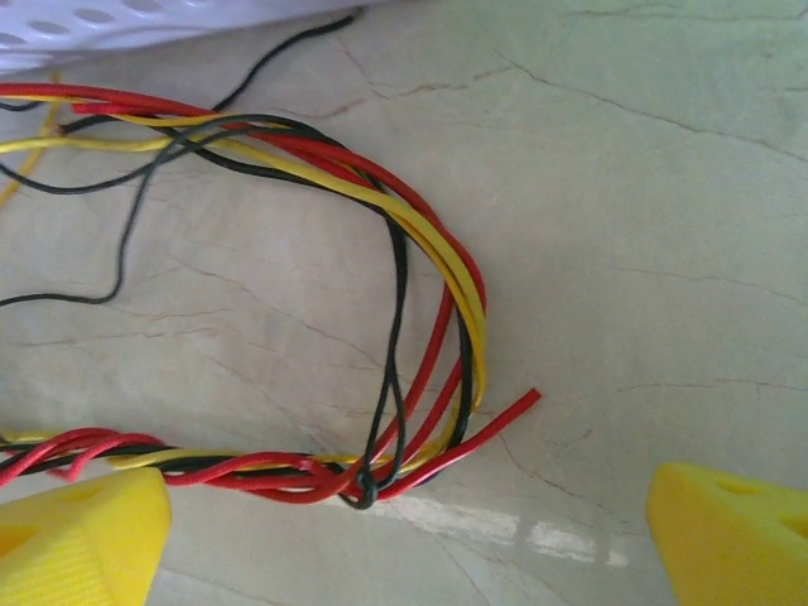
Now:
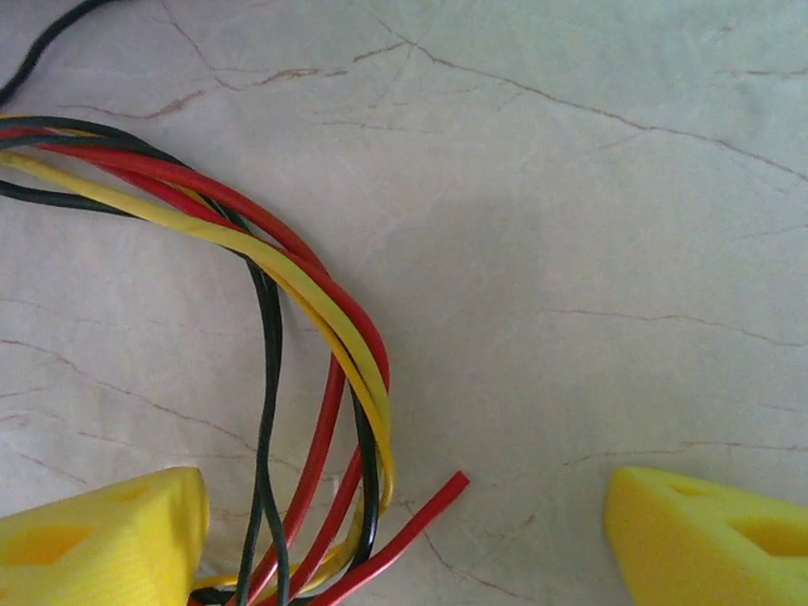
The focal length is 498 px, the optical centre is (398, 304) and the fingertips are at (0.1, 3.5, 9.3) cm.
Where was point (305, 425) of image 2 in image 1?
[417, 348]
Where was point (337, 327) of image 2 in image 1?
[450, 266]
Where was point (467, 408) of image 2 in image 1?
[543, 340]
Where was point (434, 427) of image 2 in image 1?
[517, 354]
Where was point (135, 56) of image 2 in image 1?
[318, 75]
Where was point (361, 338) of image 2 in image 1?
[468, 273]
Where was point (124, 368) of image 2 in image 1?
[287, 297]
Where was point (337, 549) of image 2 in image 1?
[432, 441]
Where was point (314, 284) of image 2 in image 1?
[436, 234]
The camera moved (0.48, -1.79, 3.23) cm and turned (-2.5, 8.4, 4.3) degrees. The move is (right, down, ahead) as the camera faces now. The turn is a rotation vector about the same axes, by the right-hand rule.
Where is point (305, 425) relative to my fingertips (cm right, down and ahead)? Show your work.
Match in image 1: (417, 348)
Lens distortion: small
With the camera's turn undone = (417, 348) rotated by (2.5, -8.4, -4.3) degrees = (346, 328)
Parallax in y = 328 - 425 = -97 px
Pixels from centre = 328 - 304 = 24 px
Depth = (focal length × move down - pixels from centre × move ahead) / parallax = (498 × (-1.79) - 24 × 3.23) / (-97) = (-891.42 - 77.52) / (-97) = -968.94 / (-97) = 10.0 cm
Right of the camera = (x - centre x) × depth / focal length = (305 - 398) × 10.0 / 498 = -1.9 cm
Down from the camera = (y - centre y) × depth / focal length = (425 - 304) × 10.0 / 498 = 2.4 cm
Offset = (right, down, depth) - fingertips = (-1.9, 2.4, 10.0) - (0.1, 3.5, 9.3) = (-2.0, -1.1, 0.7) cm
Between the fingers? maybe
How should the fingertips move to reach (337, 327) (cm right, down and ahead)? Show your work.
Match in image 1: (450, 266)
Lens distortion: small
With the camera's turn undone = (450, 266) rotated by (2.5, -8.4, -4.3) degrees = (373, 243)
Parallax in y = 243 - 327 = -84 px
Pixels from centre = 243 - 304 = -61 px
Depth = (focal length × move down - pixels from centre × move ahead) / parallax = (498 × (-1.79) - (-61) × 3.23) / (-84) = (-891.42 - (-197.03)) / (-84) = -694.39 / (-84) = 8.3 cm
Right of the camera = (x - centre x) × depth / focal length = (337 - 398) × 8.3 / 498 = -1.0 cm
Down from the camera = (y - centre y) × depth / focal length = (327 - 304) × 8.3 / 498 = 0.4 cm
Offset = (right, down, depth) - fingertips = (-1.0, 0.4, 8.3) - (0.1, 3.5, 9.3) = (-1.1, -3.1, -1.0) cm
Between the fingers? no
